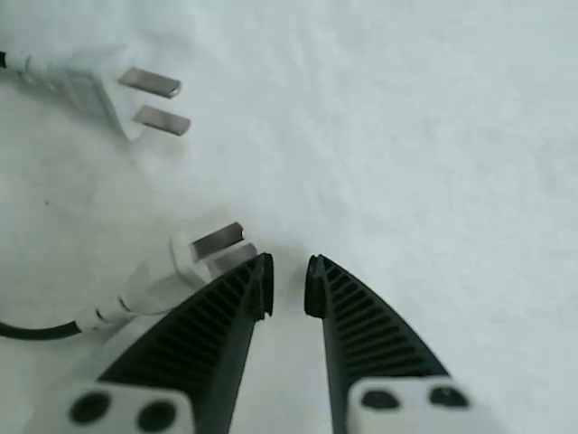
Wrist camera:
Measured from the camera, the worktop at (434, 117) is 14.2 cm away.
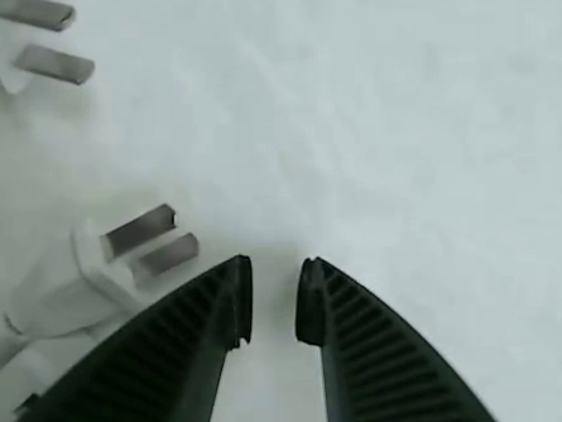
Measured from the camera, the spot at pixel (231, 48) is 13.3 cm away.
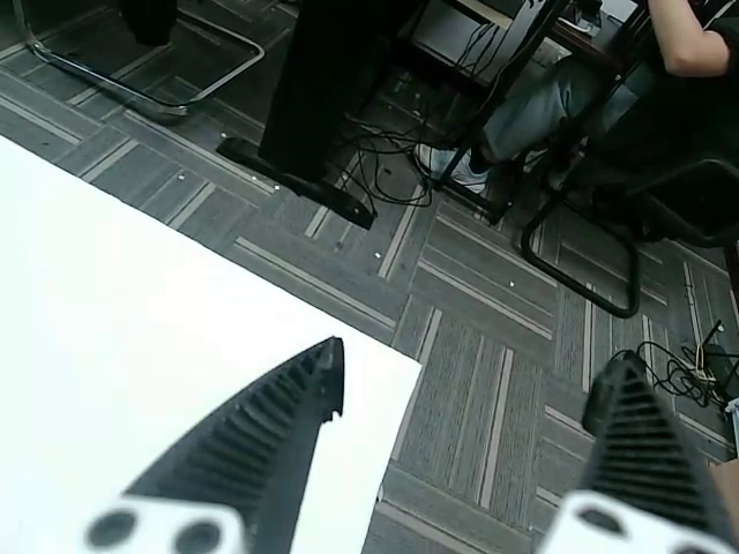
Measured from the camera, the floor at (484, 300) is 145.4 cm away.
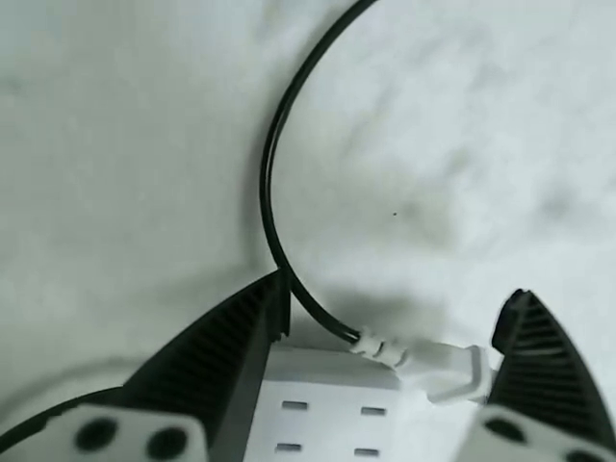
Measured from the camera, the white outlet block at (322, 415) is 12.1 cm away.
